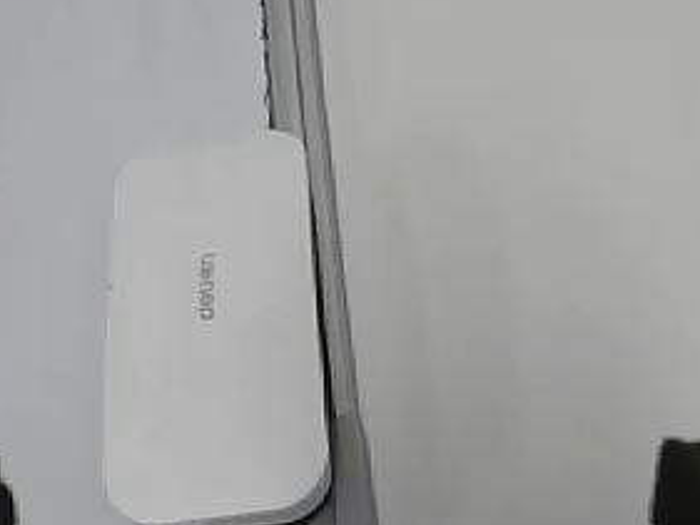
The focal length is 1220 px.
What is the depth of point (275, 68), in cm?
44.2
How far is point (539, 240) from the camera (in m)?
0.398
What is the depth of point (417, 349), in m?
0.380
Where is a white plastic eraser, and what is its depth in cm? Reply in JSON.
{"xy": [217, 444], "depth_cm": 32.4}
